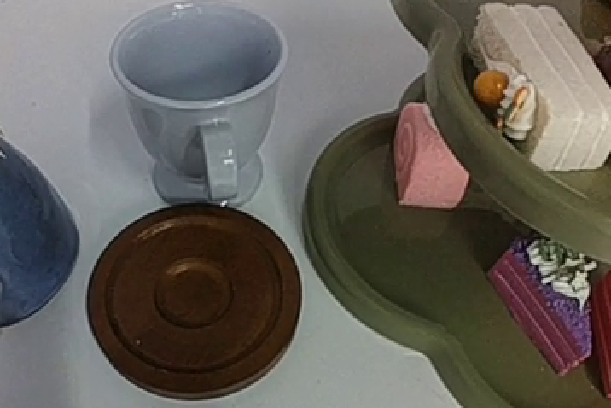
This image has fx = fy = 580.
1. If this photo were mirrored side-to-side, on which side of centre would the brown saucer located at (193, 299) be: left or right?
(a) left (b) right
b
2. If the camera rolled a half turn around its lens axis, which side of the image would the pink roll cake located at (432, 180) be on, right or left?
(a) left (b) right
a
